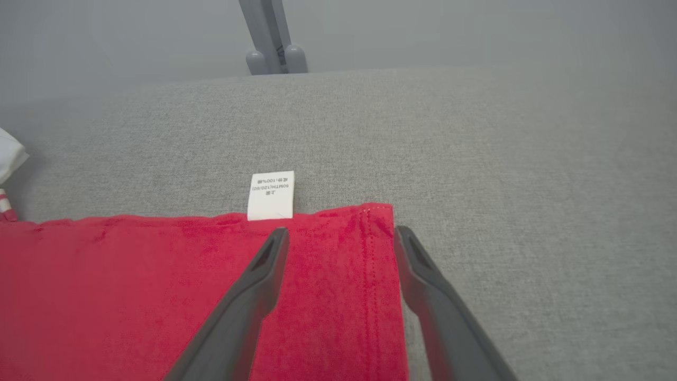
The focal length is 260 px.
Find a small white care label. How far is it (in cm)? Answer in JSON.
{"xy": [271, 194], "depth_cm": 14.8}
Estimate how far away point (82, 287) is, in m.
0.138
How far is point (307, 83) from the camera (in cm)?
23.2
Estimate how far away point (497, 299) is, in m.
0.125
